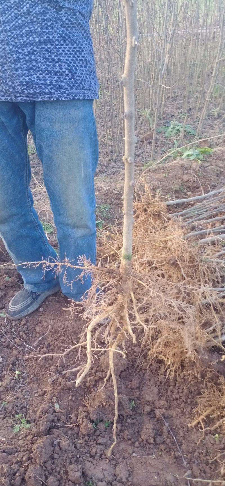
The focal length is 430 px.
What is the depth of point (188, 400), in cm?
134.6
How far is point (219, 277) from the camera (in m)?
1.47
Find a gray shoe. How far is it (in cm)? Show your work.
Location: (27, 302)
Endpoints: (6, 314), (59, 285)
Span in pixels = √((59 − 6)² + (314 − 285)²) = 60 px
Actual span ≈ 22.7 cm
Depth = focal length × actual span / span in pixels = 430 × 22.7 / 60 = 162.7 cm
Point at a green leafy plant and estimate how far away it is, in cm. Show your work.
Location: (176, 129)
Endpoints: (157, 129), (195, 130)
Span in pixels = √((195 − 157)² + (130 − 129)²) = 38 px
Actual span ≈ 27.3 cm
Depth = focal length × actual span / span in pixels = 430 × 27.3 / 38 = 308.9 cm
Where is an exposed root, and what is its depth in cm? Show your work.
Location: (116, 400)
Endpoints: (110, 454), (112, 349)
Span in pixels = √((112 − 110)² + (454 − 349)²) = 105 px
Actual span ≈ 29.9 cm
Depth = focal length × actual span / span in pixels = 430 × 29.9 / 105 = 122.4 cm
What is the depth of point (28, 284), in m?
1.63
